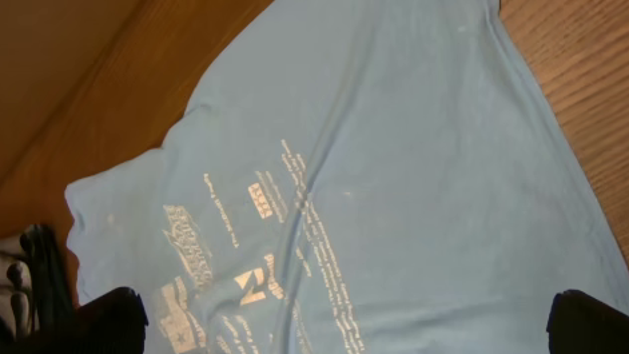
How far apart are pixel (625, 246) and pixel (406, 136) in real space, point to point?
195 mm
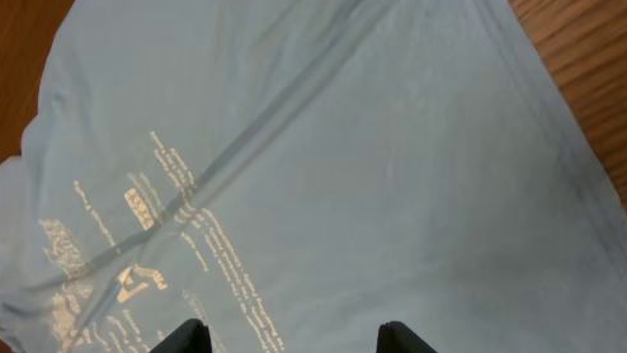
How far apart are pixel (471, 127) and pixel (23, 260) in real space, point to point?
510 mm
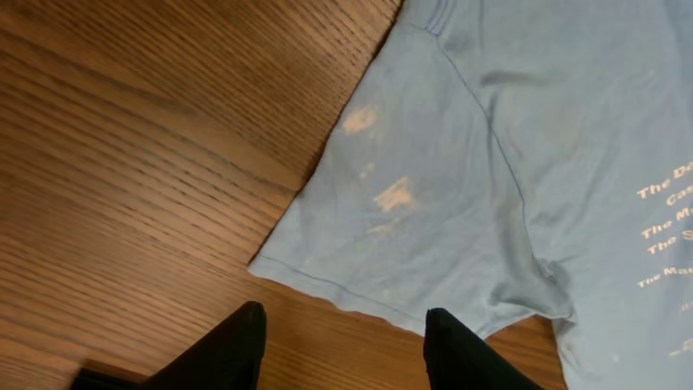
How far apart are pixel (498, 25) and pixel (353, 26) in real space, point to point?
76 mm
